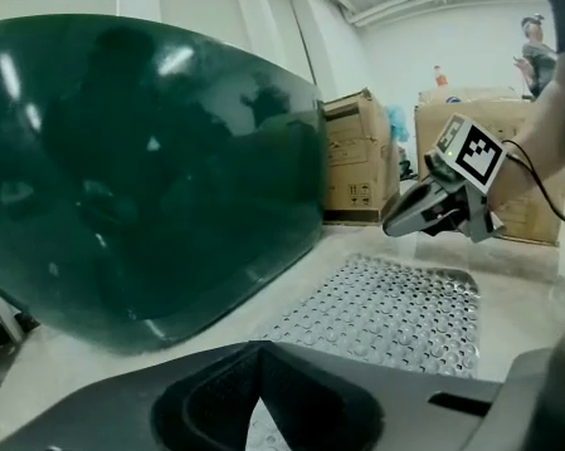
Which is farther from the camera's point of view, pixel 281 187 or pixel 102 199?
pixel 281 187

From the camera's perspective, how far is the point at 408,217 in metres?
0.248

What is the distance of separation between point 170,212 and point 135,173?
7.5 centimetres

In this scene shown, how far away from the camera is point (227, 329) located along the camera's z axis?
358 mm

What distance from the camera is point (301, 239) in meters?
0.586

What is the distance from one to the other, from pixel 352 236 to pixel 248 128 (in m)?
0.559

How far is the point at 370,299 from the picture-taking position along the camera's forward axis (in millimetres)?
364

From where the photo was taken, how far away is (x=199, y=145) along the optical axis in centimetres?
27.2

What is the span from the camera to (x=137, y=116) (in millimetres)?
187

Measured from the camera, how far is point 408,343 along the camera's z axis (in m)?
0.240

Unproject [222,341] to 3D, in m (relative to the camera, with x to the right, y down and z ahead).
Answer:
(-0.118, 0.235, 0.329)

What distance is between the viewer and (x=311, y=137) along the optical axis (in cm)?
54.2

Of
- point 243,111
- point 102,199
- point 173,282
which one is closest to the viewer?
point 102,199

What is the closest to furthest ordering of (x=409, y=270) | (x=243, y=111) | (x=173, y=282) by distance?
1. (x=173, y=282)
2. (x=243, y=111)
3. (x=409, y=270)

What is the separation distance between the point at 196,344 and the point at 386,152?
39.80 inches

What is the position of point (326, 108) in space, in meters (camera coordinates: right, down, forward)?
(0.199, -0.508, 0.771)

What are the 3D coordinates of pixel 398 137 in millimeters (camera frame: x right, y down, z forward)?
(603, -461, 897)

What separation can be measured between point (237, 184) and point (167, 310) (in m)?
0.267

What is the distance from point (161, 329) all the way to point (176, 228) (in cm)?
19.8

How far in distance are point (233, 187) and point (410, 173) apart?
10.317ft

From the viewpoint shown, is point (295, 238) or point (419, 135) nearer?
point (295, 238)

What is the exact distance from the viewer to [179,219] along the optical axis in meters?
0.265

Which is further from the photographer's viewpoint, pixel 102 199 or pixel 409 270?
pixel 409 270
